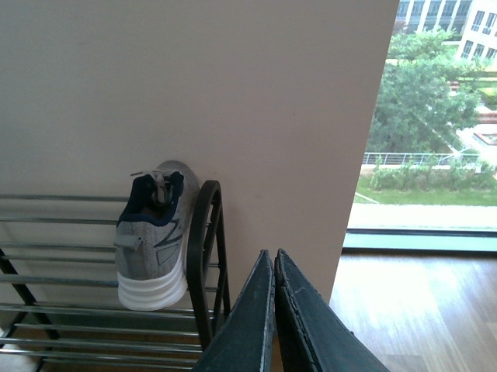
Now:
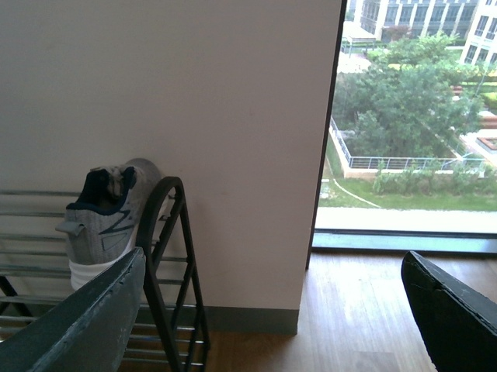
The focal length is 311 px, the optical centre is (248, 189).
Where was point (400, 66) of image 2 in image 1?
[397, 61]
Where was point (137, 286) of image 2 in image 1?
on the gripper
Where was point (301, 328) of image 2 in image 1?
hidden
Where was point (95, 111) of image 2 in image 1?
[88, 113]
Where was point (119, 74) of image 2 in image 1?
[112, 75]
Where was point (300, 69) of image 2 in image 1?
[298, 68]
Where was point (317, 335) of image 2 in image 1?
hidden
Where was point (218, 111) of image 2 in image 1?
[215, 111]
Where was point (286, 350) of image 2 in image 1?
hidden
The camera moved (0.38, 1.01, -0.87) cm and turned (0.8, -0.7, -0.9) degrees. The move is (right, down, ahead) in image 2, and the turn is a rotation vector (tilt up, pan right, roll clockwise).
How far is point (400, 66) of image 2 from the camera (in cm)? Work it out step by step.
Match in image 1: (397, 61)
Lens distortion: small
With the camera's turn undone = (397, 61) rotated by (-0.8, 0.7, 0.9) degrees = (403, 68)
Disparity in x = 403 - 400 = 3 px, too small to triangulate
Estimated depth ≈ 83.5 cm
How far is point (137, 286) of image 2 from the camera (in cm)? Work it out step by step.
Match in image 1: it moves with the camera, so can't triangulate
Estimated depth ≈ 9.2 cm
